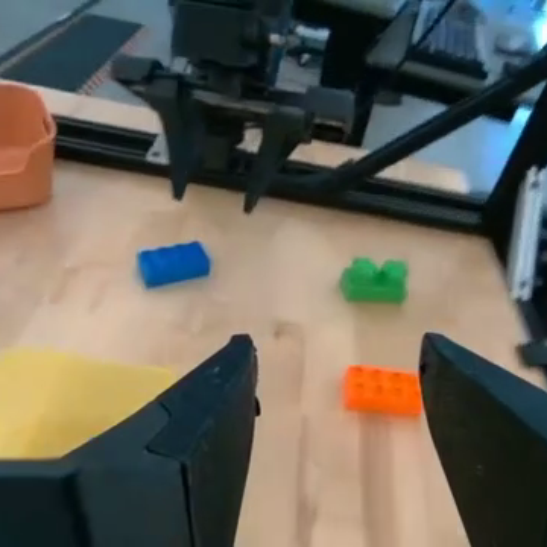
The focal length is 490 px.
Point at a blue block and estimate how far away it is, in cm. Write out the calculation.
Pixel: (170, 265)
Opposite edges: (141, 270), (209, 256)
Apparent size = sqrt((209 - 141)^2 + (270 - 256)^2) = 69 px
Physical size: about 6.5 cm
Depth = focal length * physical size / apparent size = 490 * 6.5 / 69 = 46.2 cm
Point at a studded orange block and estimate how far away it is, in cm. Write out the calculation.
Pixel: (383, 389)
Opposite edges: (381, 412), (385, 370)
Apparent size = sqrt((385 - 381)^2 + (412 - 370)^2) = 42 px
Physical size: about 3.4 cm
Depth = focal length * physical size / apparent size = 490 * 3.4 / 42 = 39.7 cm
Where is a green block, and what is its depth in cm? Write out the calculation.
Pixel: (373, 283)
Opposite edges: (341, 279), (404, 281)
Apparent size = sqrt((404 - 341)^2 + (281 - 279)^2) = 63 px
Physical size: about 6.3 cm
Depth = focal length * physical size / apparent size = 490 * 6.3 / 63 = 49.0 cm
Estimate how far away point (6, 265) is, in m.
0.449
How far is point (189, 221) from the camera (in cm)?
54.7
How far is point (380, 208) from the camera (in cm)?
61.2
